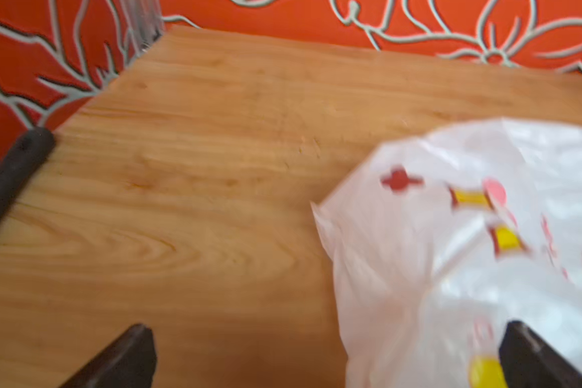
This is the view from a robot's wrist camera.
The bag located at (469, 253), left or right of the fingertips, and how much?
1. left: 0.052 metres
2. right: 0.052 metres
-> 2
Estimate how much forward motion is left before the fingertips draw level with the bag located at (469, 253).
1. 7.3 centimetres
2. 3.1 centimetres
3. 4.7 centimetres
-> 2
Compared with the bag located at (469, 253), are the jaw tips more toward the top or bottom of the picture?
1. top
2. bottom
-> 2
